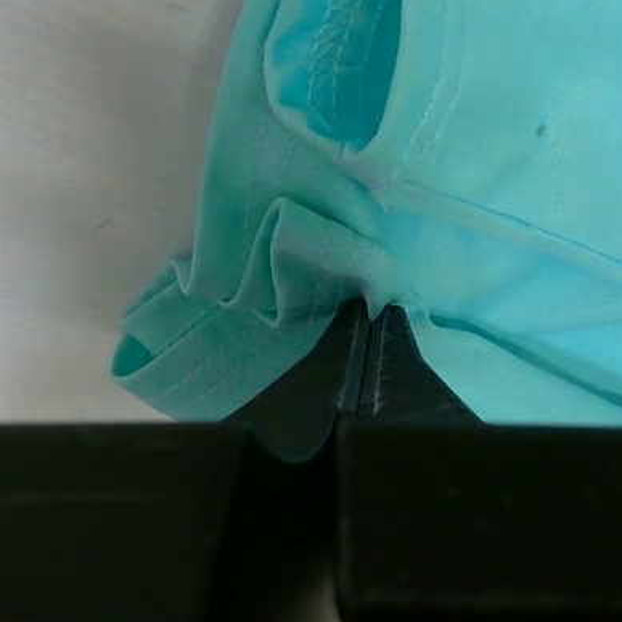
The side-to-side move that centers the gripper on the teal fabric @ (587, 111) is 5.0 centimetres right.
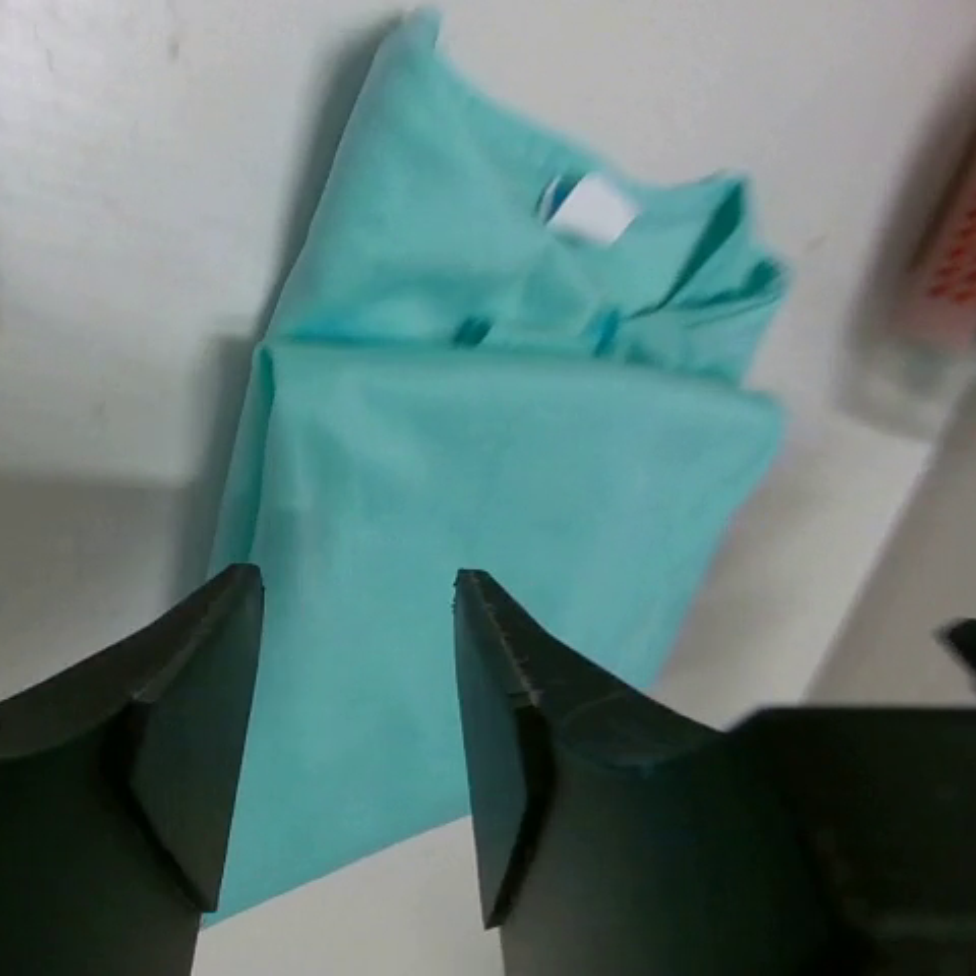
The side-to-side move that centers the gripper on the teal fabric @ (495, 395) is 3.6 centimetres right.
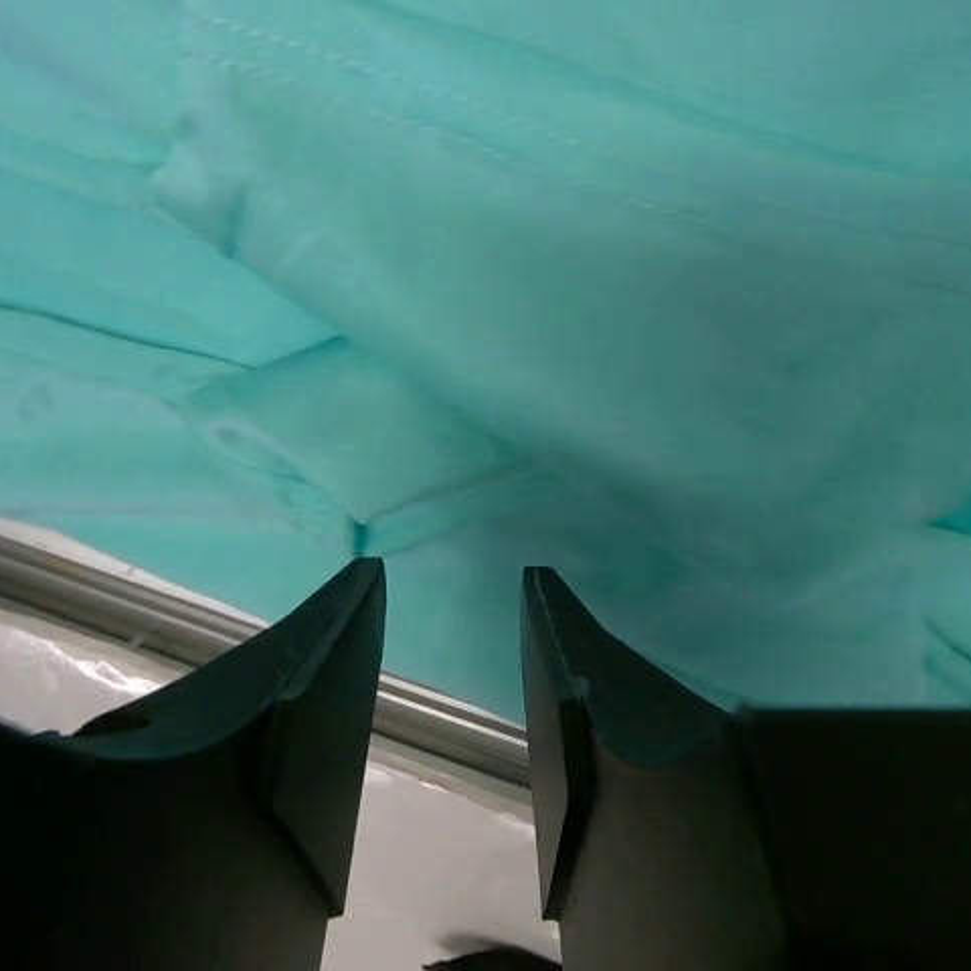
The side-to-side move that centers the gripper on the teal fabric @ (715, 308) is 5.2 centimetres right.
